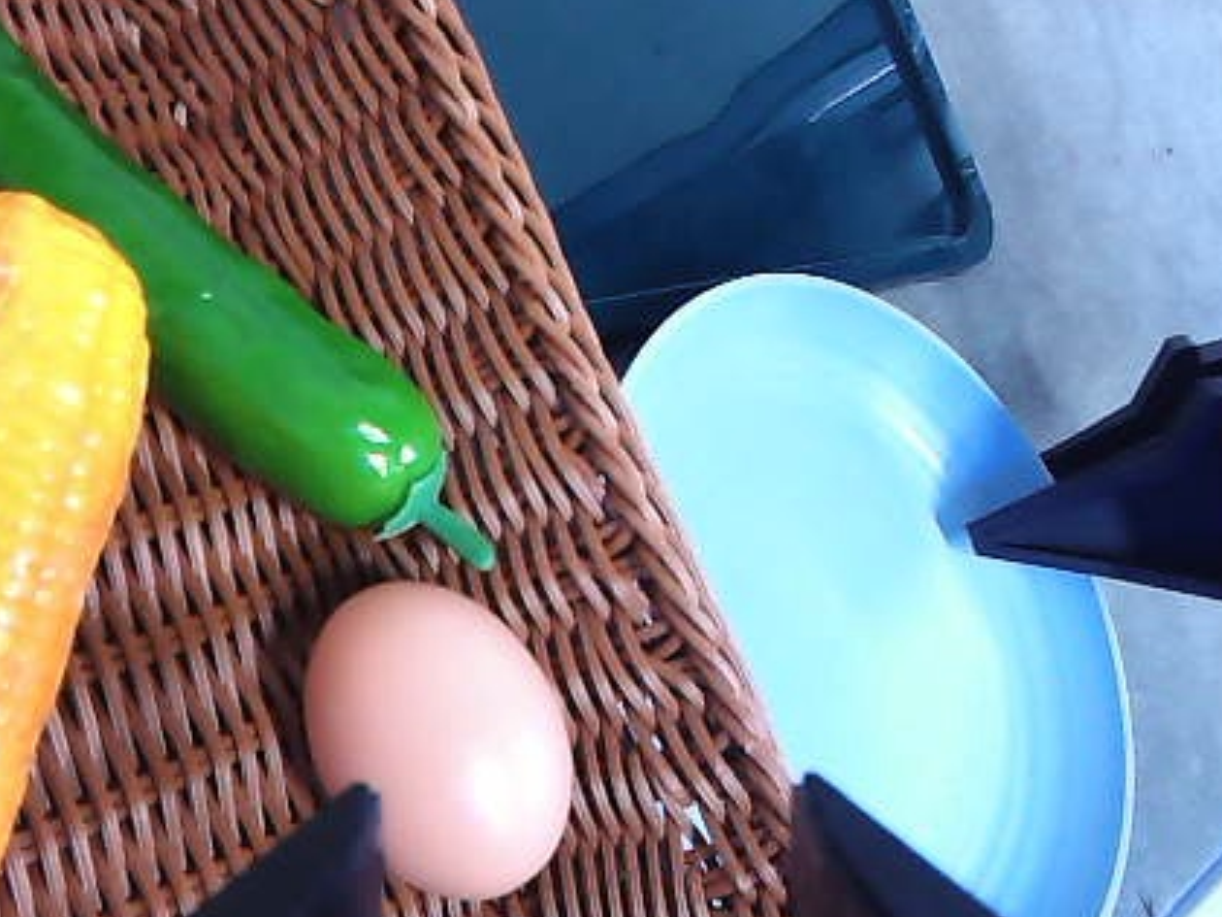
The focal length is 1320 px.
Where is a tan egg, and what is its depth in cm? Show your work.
Pixel: (434, 708)
Opposite edges: (340, 610), (542, 866)
Apparent span = √((542 − 340)² + (866 − 610)²) = 326 px
Actual span ≈ 5.8 cm
Distance = focal length × actual span / apparent span = 1320 × 5.8 / 326 = 23.5 cm
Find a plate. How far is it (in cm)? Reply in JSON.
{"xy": [830, 446], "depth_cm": 39.1}
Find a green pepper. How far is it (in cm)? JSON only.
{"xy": [254, 368], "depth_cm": 23.6}
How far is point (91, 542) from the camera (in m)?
0.20
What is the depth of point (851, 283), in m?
0.42
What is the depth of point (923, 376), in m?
0.41
